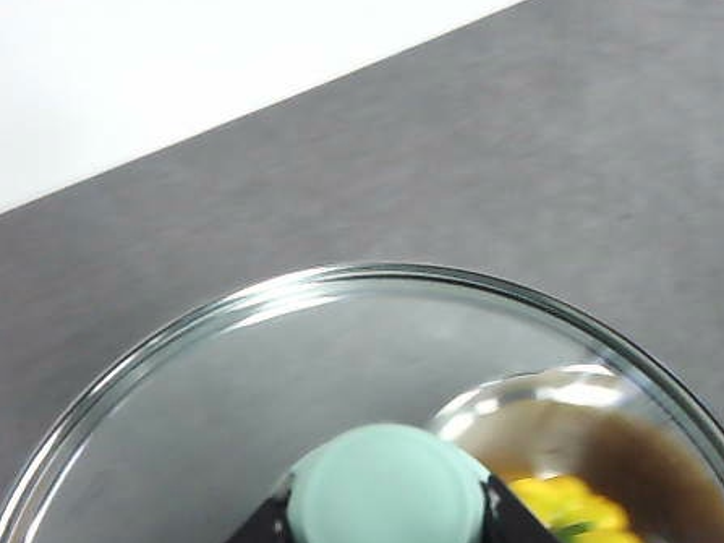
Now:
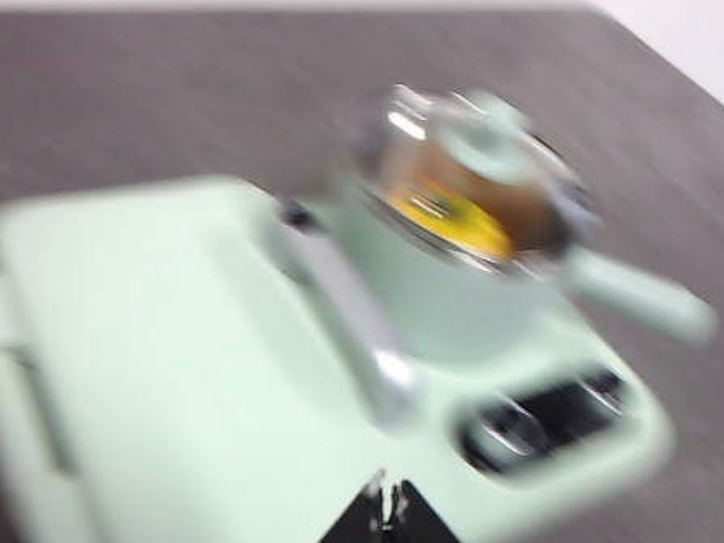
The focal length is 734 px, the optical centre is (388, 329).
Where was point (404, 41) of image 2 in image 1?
[413, 106]
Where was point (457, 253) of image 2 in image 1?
out of view
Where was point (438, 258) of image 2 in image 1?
out of view
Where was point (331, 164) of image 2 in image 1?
hidden
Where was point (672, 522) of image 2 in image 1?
out of view
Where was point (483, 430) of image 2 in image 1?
out of view
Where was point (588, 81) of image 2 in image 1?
[652, 84]
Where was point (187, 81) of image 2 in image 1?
[163, 279]
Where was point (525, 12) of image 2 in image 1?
out of view
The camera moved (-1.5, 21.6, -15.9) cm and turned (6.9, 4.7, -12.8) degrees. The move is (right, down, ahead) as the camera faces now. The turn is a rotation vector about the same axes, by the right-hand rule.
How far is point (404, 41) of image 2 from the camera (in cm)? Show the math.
Match in image 1: (413, 106)
Lens distortion: small
Corrected for the turn = (413, 106) rotated by (-6.9, -4.7, 12.8) degrees = (391, 203)
Disparity in y = 203 − 41 = 162 px
Pixels from centre = 203 − 329 = -126 px
Depth = (focal length × move down − pixels from centre × move ahead) / disparity = (734 × 21.6 − (-126) × (-15.9)) / 162 = (15854.4 − 2003.4) / 162 = 13851 / 162 = 85.5 cm
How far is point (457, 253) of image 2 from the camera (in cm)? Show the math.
Match in image 1: out of view, so can't triangulate
Estimated depth ≈ 38.7 cm
